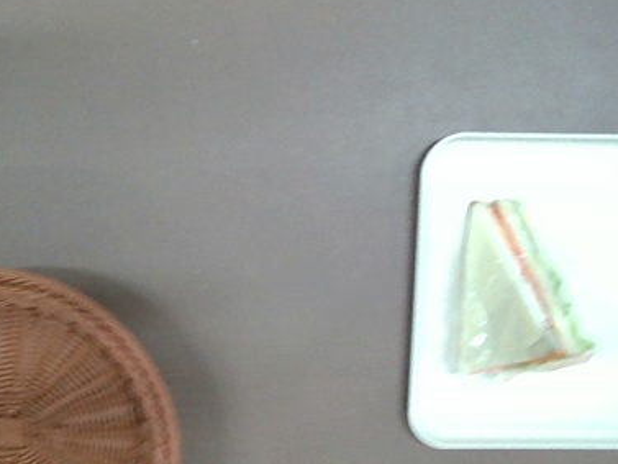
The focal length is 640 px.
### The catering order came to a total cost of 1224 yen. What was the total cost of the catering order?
1224 yen

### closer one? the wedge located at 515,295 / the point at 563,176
The wedge located at 515,295.

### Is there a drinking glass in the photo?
No, there is no drinking glass in view.

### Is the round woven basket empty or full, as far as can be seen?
It looks empty

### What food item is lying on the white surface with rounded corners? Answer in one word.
Sandwich

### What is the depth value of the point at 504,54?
21 in.

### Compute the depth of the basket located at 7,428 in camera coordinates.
20 in.

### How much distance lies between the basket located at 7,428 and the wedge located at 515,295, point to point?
17 in.

